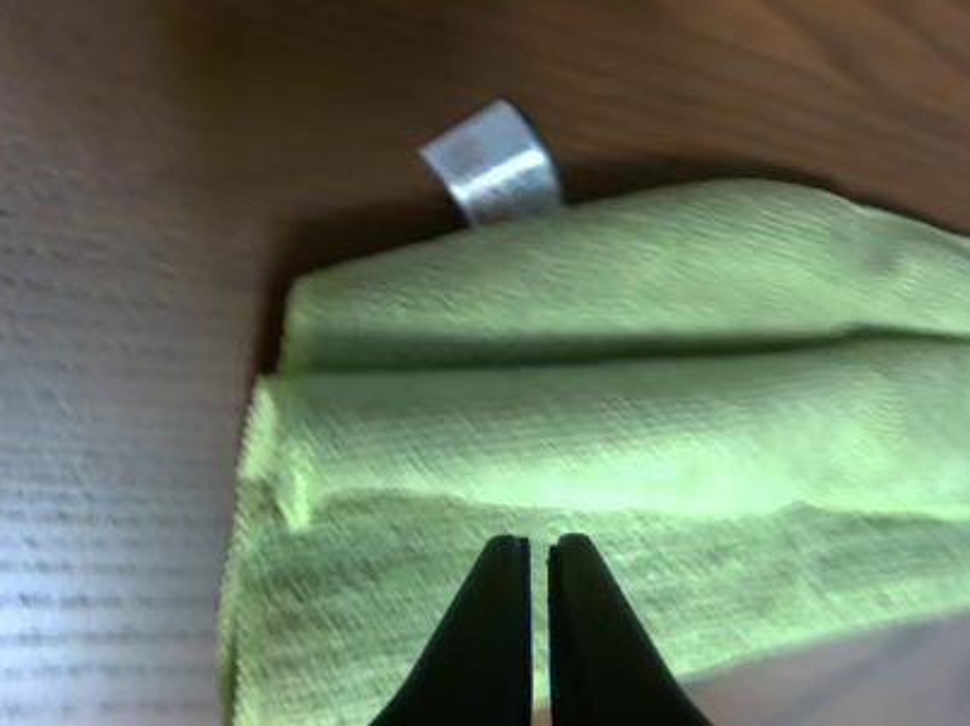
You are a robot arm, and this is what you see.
> Is the 0.01 m opening of the gripper too small for the tag? Return JSON.
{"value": true}
> What should the robot do to move the tag at (491,162) to where the lime-green cloth at (766,384) is? Give the distances along the camera's left/right, up/down and forward/back. I need it in m. Count right and up and forward as positive. Return JSON.
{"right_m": 0.07, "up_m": -0.05, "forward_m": 0.02}
